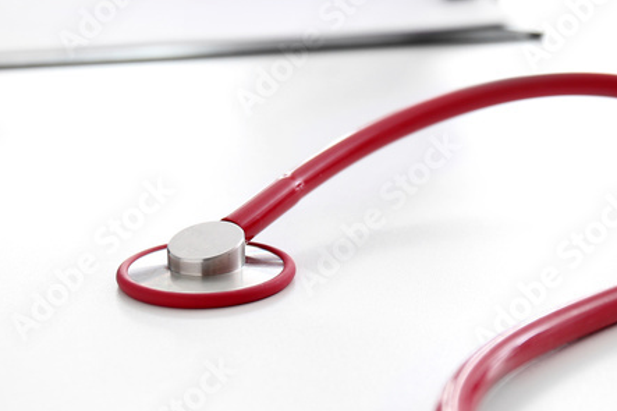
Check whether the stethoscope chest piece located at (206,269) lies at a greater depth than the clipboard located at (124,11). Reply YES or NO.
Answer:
NO.
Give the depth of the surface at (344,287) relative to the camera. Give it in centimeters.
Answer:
48.1
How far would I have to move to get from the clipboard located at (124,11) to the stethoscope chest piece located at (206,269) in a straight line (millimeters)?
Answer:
245
